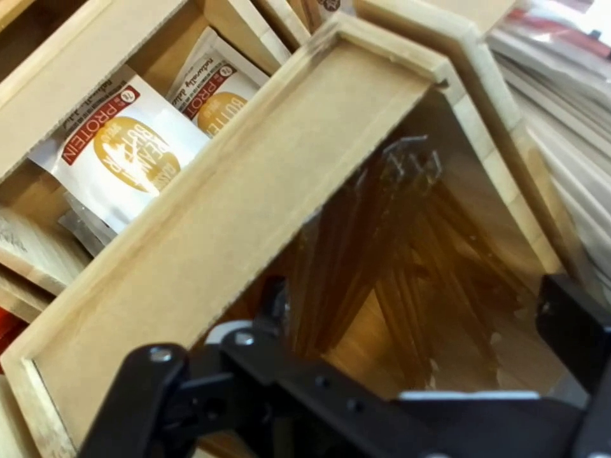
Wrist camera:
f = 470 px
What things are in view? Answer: There are wooden boxes or compartments, white packets with gold patches, thin brown sticks in clear wrapping, a stack of pale flat items, and black gripper parts.
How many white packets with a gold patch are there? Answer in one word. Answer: Two
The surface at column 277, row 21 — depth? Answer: Somewhere near 0.229 m.
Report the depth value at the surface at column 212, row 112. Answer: Roughly 0.258 m from the viewpoint.
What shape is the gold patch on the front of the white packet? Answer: Roughly oval.
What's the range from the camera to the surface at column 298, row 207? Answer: About 0.140 m.
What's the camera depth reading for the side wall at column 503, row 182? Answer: It's roughly 0.163 m from the lens.
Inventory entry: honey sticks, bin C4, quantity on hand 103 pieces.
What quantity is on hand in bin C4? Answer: The quantity on hand in bin C4 is 103 pieces.
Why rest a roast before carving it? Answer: Resting lets the juices settle so that less of them run out when the meat is cut.
